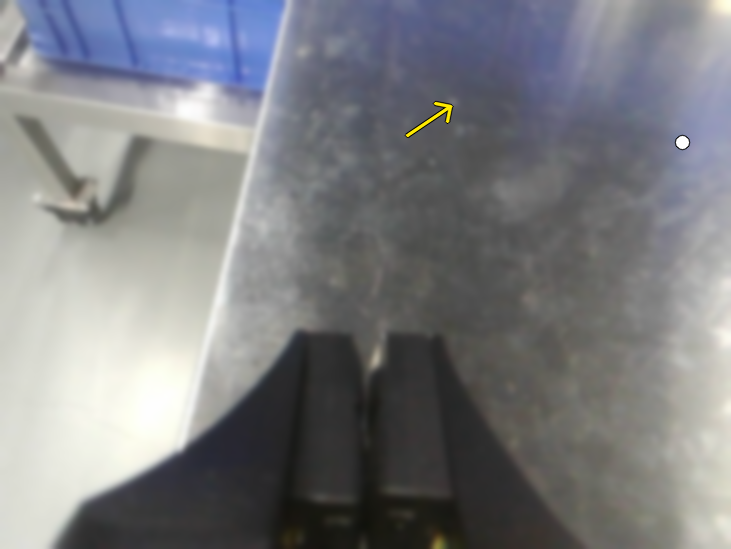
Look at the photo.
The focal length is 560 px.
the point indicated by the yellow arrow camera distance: 11.7 inches
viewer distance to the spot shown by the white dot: 11.8 inches
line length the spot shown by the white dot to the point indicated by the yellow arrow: 4.8 inches
